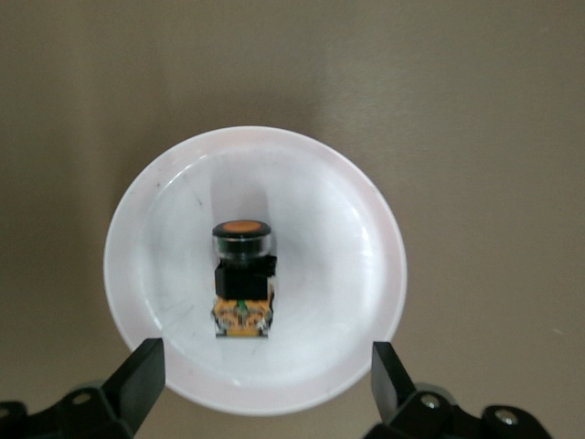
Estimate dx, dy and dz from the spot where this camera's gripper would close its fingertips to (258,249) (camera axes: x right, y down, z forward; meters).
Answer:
(-0.010, -0.044, 0.038)

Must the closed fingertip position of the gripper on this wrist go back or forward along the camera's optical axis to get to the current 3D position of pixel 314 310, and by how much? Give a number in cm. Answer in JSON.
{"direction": "forward", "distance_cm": 7.3}

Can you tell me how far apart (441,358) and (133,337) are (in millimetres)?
208

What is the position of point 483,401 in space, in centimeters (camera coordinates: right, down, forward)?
(13.6, 12.9, 25.1)

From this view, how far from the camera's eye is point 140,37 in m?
0.21

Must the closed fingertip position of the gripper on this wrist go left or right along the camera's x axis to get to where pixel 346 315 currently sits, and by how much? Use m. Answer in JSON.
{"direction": "right", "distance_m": 0.045}

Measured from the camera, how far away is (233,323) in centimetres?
21.1

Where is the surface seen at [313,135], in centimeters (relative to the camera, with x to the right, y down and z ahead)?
(1.2, -5.2, 21.8)

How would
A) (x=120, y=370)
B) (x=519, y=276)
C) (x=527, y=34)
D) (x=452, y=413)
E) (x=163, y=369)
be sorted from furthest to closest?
(x=519, y=276), (x=527, y=34), (x=163, y=369), (x=120, y=370), (x=452, y=413)

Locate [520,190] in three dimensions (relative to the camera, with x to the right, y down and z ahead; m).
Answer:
(0.143, -0.019, 0.223)

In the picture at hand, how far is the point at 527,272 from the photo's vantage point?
23.3 cm

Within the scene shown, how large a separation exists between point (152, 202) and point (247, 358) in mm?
122

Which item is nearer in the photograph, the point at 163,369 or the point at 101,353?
the point at 163,369

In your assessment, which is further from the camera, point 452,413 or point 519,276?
point 519,276

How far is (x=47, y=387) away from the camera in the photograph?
0.827 feet

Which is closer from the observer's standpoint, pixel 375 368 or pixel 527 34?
pixel 375 368

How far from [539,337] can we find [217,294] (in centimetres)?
22.0

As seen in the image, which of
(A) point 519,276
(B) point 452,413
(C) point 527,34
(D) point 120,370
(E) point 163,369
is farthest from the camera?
(A) point 519,276

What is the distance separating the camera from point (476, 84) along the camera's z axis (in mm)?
211

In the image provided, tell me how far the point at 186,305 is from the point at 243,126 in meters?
0.12

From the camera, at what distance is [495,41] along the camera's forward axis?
0.21 meters

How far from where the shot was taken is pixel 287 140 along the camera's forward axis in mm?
206

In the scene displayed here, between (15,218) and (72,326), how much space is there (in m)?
0.08

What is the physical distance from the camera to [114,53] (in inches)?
8.27

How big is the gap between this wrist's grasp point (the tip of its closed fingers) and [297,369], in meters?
0.09

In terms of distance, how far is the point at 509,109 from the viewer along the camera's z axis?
21.3 cm

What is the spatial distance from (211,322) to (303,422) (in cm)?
10.2
